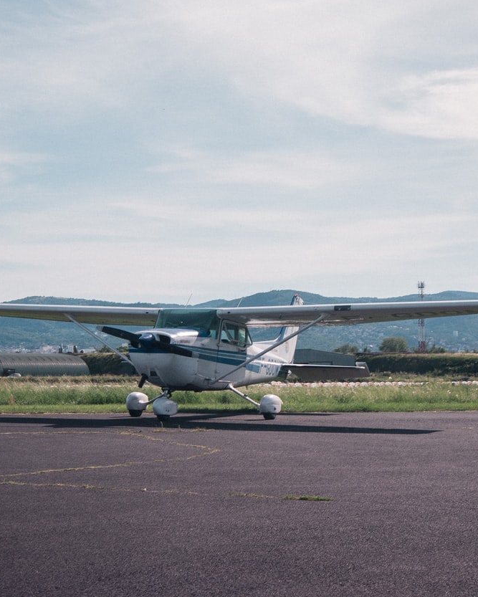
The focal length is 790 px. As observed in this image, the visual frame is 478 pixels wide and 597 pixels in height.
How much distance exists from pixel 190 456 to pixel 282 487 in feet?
10.4

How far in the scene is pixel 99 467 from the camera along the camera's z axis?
10.6 metres

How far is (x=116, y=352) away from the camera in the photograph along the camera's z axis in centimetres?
2013

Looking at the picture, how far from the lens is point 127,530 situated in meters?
6.65

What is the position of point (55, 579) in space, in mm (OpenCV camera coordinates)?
(-1190, 1824, 5112)

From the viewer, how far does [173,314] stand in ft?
69.1

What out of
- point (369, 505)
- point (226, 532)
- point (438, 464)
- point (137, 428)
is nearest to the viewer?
point (226, 532)

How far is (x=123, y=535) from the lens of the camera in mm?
6484

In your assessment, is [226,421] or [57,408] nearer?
[226,421]

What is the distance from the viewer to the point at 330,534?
6574 mm

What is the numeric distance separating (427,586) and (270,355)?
2067 centimetres

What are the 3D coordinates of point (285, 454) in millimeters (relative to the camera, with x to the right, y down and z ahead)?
(726, 2437, 12441)

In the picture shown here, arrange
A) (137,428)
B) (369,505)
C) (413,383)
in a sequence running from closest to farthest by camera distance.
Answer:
(369,505), (137,428), (413,383)

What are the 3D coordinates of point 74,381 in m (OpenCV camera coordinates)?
(-12.24, 6.20, 58.55)

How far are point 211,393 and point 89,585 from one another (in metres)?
25.2

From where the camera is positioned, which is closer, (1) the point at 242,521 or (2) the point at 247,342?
(1) the point at 242,521

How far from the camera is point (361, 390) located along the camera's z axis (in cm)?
3177

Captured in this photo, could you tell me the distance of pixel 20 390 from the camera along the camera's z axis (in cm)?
2897

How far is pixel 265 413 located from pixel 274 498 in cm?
1176

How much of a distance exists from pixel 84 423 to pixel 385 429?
6.75 metres

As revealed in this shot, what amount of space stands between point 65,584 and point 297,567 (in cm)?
158

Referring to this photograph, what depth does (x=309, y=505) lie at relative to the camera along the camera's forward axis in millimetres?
7855

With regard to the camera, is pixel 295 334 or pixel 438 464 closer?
pixel 438 464
